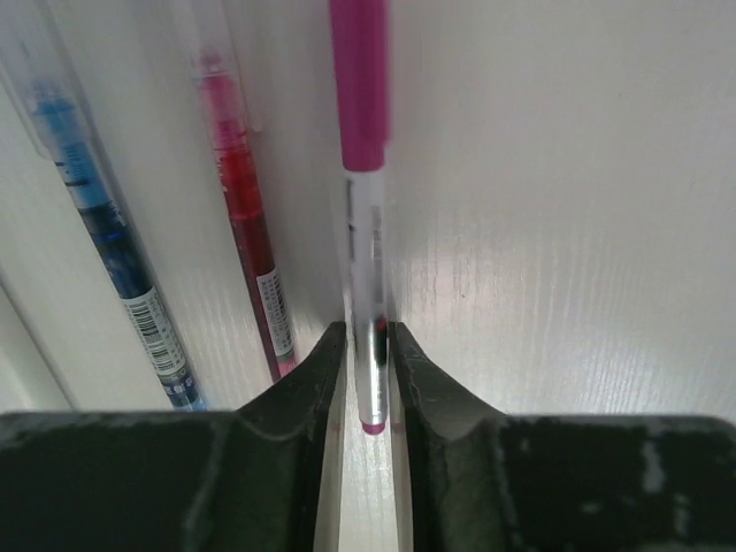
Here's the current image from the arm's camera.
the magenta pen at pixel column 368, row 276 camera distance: 135 millimeters
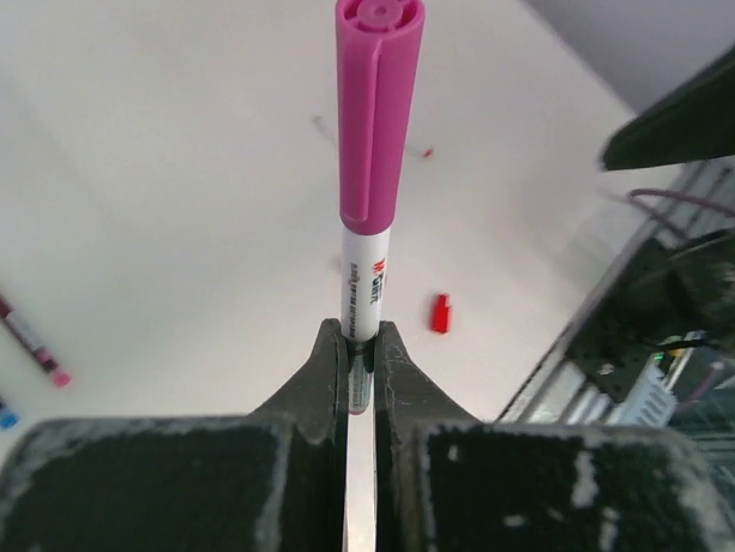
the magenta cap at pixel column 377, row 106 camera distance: 65 millimeters
